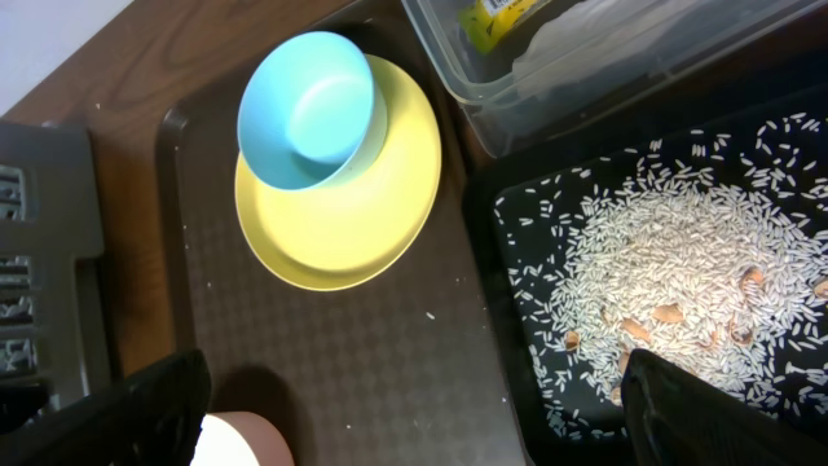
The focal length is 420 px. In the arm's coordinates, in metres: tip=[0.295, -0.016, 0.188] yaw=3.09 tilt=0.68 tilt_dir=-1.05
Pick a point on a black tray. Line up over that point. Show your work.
Black tray: at (619, 133)
Where the gripper would land: (530, 321)
Offset right in the picture ≈ 0.057 m
Offset up in the picture ≈ 0.116 m
Picture right, in the arm's axes = (cos(yaw), sin(yaw)) = (cos(3.09), sin(3.09)) = (-0.999, 0.052)
Picture up, in the arm's axes = (-sin(yaw), cos(yaw)) = (-0.052, -0.999)
Move = offset right × picture right + offset up × picture up = 0.057 × (-0.999, 0.052) + 0.116 × (-0.052, -0.999) = (-0.063, -0.113) m
New position = tip + move = (0.295, -0.016) + (-0.063, -0.113) = (0.232, -0.129) m
Distance to move = √((-0.063)² + (-0.113)²) = 0.129 m
Lined up to begin with (within 0.02 m)? 0.129 ≥ 0.02, so no
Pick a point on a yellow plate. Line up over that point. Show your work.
Yellow plate: at (329, 234)
Where the gripper would land: (530, 321)
Offset right in the picture ≈ -0.151 m
Offset up in the picture ≈ 0.061 m
Picture right, in the arm's axes = (cos(yaw), sin(yaw)) = (cos(3.09), sin(3.09)) = (-0.999, 0.052)
Picture up, in the arm's axes = (-sin(yaw), cos(yaw)) = (-0.052, -0.999)
Move = offset right × picture right + offset up × picture up = -0.151 × (-0.999, 0.052) + 0.061 × (-0.052, -0.999) = (0.148, -0.069) m
New position = tip + move = (0.295, -0.016) + (0.148, -0.069) = (0.443, -0.085) m
Distance to move = √(0.148² + (-0.069)²) = 0.163 m
Lined up to begin with (within 0.02 m)? 0.163 ≥ 0.02, so no
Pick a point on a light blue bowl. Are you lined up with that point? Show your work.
Light blue bowl: at (312, 110)
Where the gripper would land: (530, 321)
Offset right in the picture ≈ -0.171 m
Offset up in the picture ≈ 0.165 m
Picture right, in the arm's axes = (cos(yaw), sin(yaw)) = (cos(3.09), sin(3.09)) = (-0.999, 0.052)
Picture up, in the arm's axes = (-sin(yaw), cos(yaw)) = (-0.052, -0.999)
Move = offset right × picture right + offset up × picture up = -0.171 × (-0.999, 0.052) + 0.165 × (-0.052, -0.999) = (0.162, -0.174) m
New position = tip + move = (0.295, -0.016) + (0.162, -0.174) = (0.457, -0.190) m
Distance to move = √(0.162² + (-0.174)²) = 0.238 m
Lined up (within 0.02 m)? 0.238 ≥ 0.02, so no
